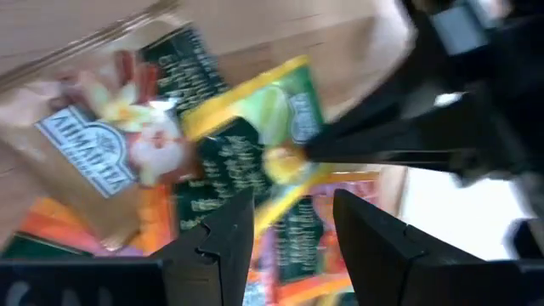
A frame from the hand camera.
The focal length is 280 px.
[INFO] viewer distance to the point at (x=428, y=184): 21.5cm.
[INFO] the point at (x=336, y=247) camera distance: 16.1cm.
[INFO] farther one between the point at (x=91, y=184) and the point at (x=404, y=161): The point at (x=404, y=161).
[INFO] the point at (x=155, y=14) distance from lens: 10.9cm.
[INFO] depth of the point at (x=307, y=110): 14.9cm.
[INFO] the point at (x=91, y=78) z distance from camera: 9.8cm.
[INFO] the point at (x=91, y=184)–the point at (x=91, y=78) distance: 3.8cm.
